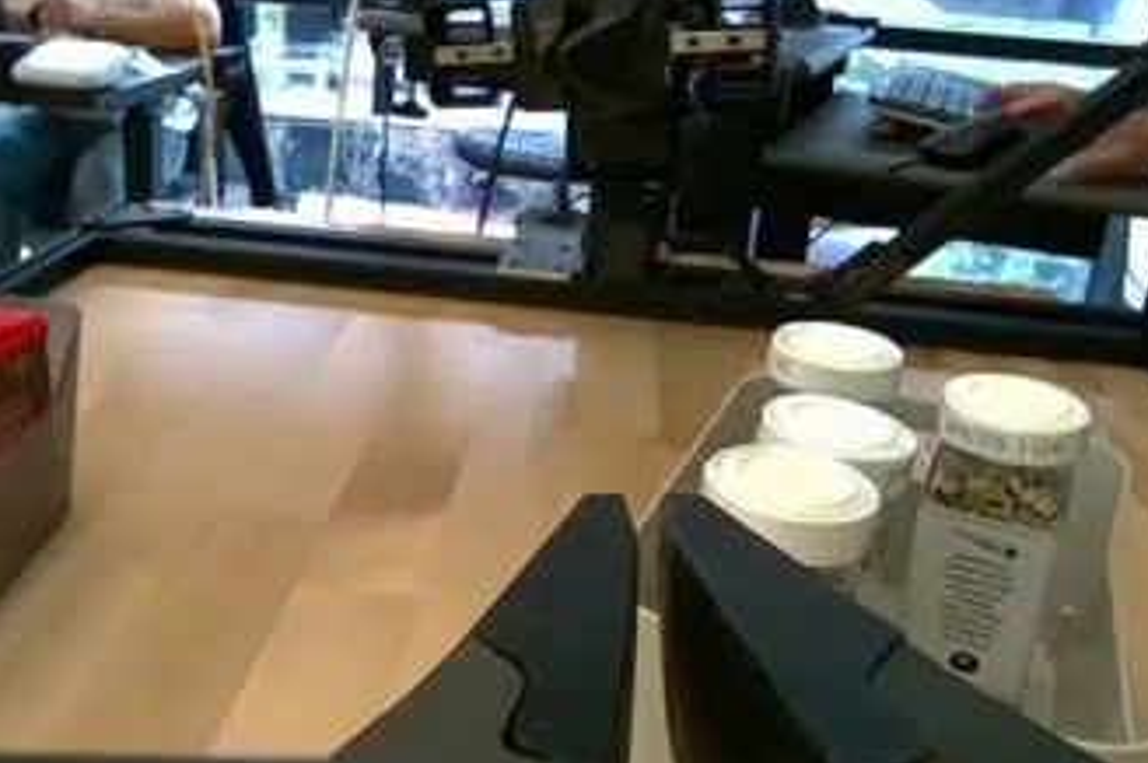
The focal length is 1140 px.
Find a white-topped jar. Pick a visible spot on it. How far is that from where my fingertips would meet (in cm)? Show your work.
Where the fingertips would meet: pixel (612, 549), depth ≈ 11.0 cm
White-topped jar: pixel (834, 358), depth ≈ 38.4 cm
Ahead = object depth - fingertip depth = 38.4 - 11.0 = 27.4 cm
Right of the fingertips ≈ 10.1 cm
Down from the fingertips ≈ -1.7 cm
Total distance = √(ahead² + right² + down²) = √(27.4² + 10.1² + (-1.7)²) = 29.3 cm
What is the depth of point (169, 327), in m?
0.673
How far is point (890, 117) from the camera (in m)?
1.162
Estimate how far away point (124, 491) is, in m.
0.487
